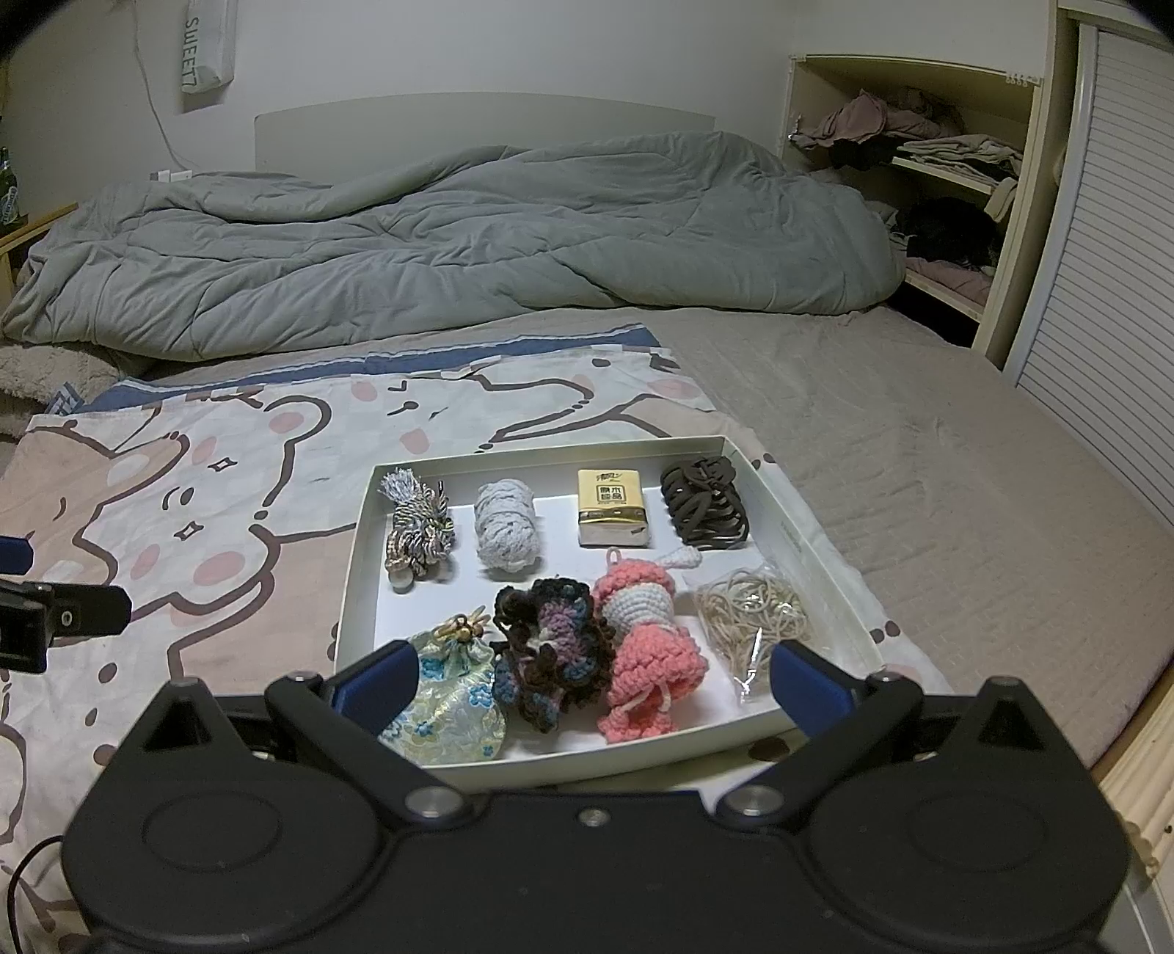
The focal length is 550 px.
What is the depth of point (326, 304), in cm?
73.5
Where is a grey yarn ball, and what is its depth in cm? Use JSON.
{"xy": [508, 525], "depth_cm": 39.4}
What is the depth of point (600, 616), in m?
0.344
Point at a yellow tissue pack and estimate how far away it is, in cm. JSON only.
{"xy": [611, 507], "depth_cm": 43.5}
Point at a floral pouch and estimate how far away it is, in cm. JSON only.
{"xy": [448, 698], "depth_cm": 28.8}
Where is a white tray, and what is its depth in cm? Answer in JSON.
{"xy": [800, 547], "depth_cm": 38.6}
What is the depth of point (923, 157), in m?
0.876
